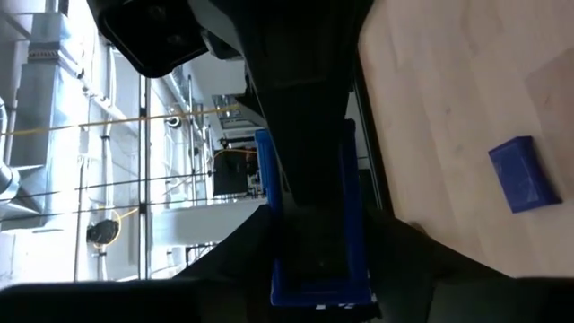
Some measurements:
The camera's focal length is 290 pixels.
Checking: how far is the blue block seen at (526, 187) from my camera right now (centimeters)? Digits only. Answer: 24.4
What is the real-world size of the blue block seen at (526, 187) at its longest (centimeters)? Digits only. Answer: 6.0
